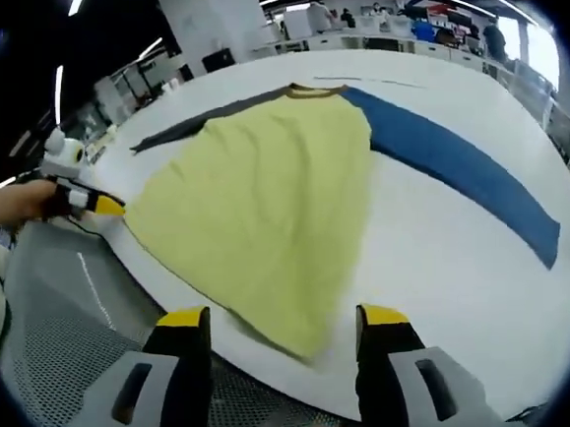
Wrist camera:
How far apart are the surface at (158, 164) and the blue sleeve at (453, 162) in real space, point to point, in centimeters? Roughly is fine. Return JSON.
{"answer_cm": 49}

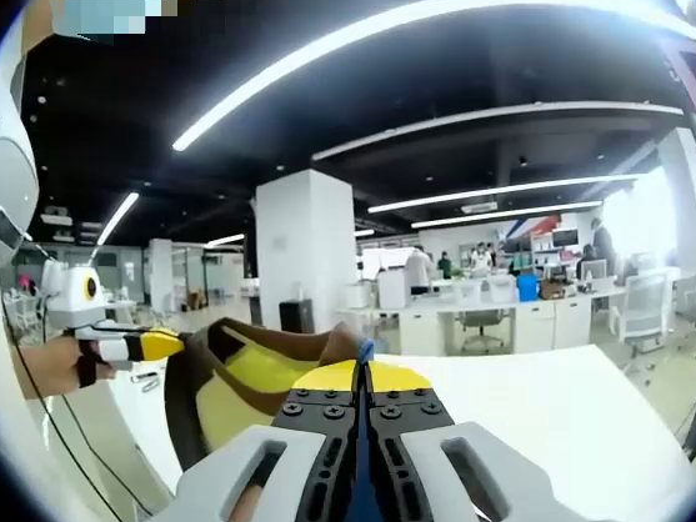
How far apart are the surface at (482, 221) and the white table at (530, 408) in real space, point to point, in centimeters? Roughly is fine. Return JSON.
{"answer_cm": 540}

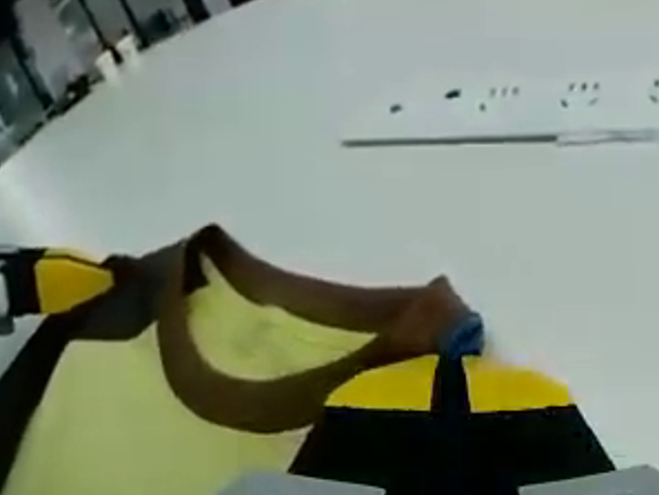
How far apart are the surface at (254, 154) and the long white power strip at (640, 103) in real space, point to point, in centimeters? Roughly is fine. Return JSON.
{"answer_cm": 23}

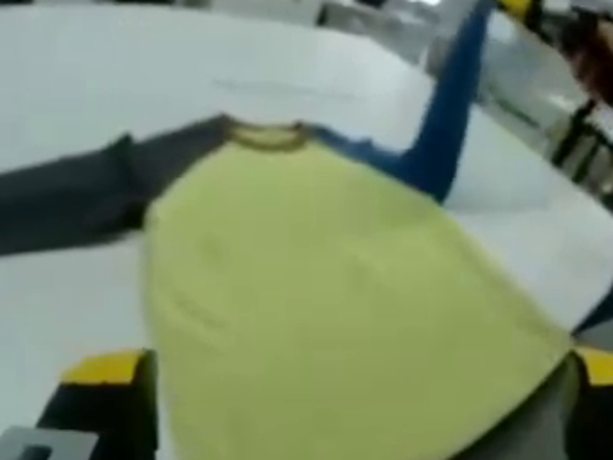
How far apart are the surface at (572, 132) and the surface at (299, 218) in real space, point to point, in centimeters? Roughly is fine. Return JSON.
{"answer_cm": 98}

